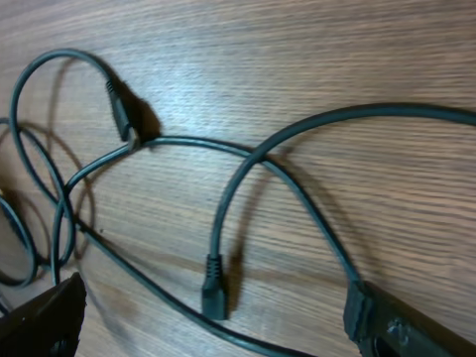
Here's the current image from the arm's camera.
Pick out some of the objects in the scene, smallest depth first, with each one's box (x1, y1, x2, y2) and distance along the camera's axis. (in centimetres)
black plastic part: [201, 255, 228, 320]; 18.1 cm
black plastic part: [106, 80, 133, 142]; 20.3 cm

